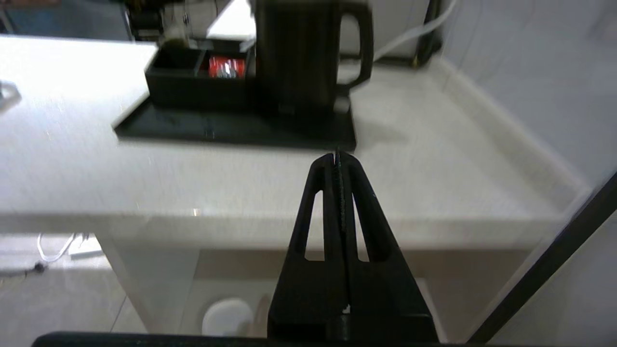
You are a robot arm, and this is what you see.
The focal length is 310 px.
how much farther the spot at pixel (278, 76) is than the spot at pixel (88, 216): 12.7 centimeters.
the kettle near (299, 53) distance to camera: 43.3 centimeters.
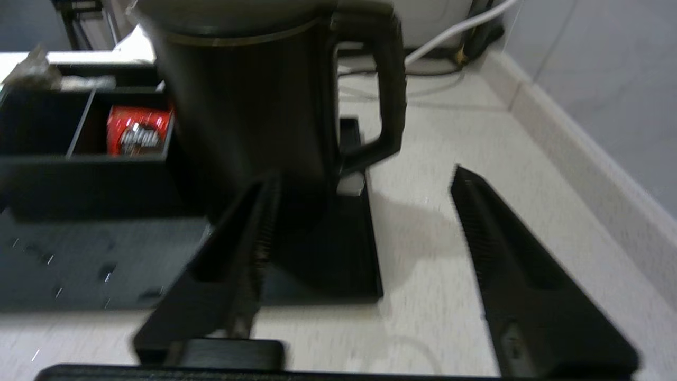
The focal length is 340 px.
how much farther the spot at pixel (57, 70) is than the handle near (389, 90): 8.9 centimeters.
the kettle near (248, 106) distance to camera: 21.6 centimeters.
